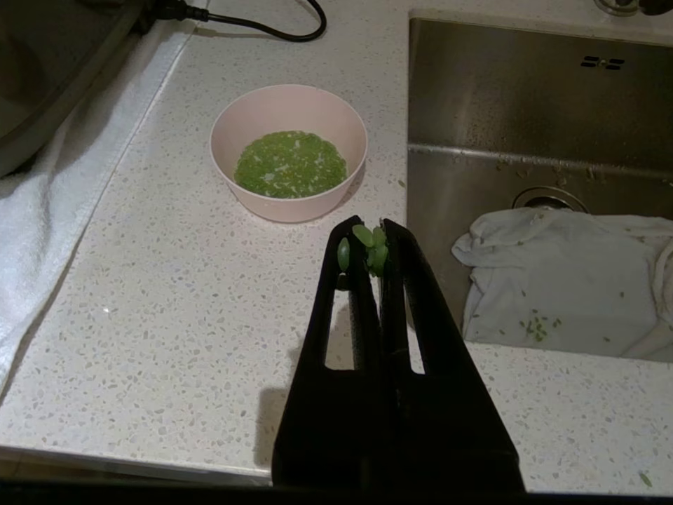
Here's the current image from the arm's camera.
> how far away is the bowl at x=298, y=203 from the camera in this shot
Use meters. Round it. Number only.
0.32
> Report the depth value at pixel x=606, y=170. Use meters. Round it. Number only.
0.68
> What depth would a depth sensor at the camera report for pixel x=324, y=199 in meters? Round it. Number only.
0.33
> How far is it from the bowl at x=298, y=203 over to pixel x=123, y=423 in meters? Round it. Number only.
0.19
